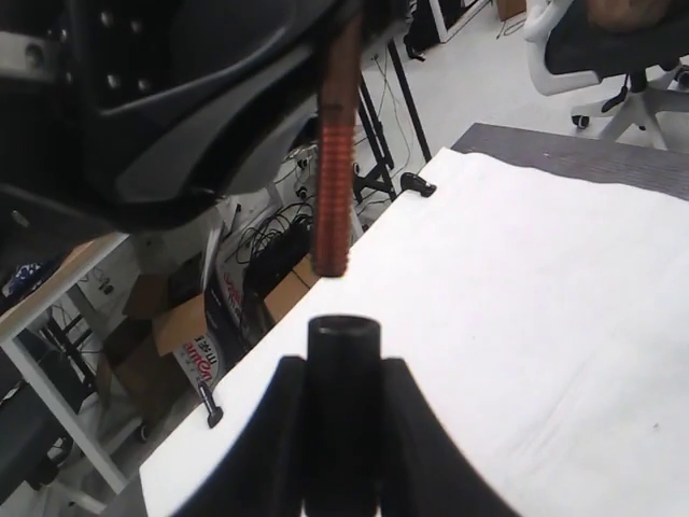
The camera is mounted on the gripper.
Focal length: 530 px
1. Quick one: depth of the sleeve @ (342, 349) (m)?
0.104 m.
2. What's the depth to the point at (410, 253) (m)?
Somewhere near 0.653 m.
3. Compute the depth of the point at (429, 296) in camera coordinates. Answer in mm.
It's 577 mm away.
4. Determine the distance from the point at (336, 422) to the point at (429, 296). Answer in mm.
Best guess: 483 mm.
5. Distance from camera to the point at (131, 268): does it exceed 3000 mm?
No
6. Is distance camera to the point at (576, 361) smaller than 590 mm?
Yes
